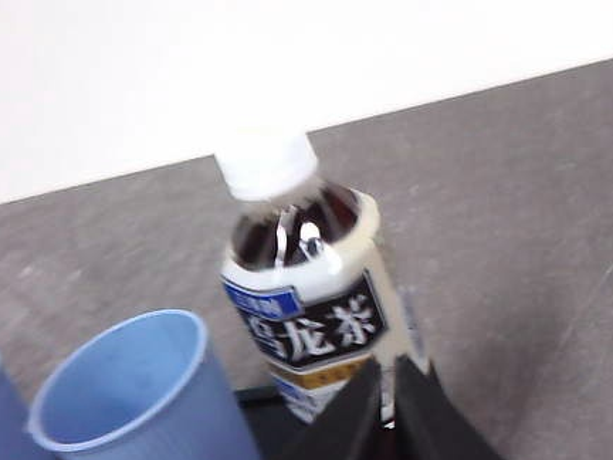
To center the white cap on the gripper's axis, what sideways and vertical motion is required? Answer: 39 millimeters left, then 17 millimeters up
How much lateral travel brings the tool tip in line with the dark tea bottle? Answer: 25 millimeters left
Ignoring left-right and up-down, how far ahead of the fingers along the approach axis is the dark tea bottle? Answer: 82 millimeters
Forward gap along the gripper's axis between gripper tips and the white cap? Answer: 95 millimeters
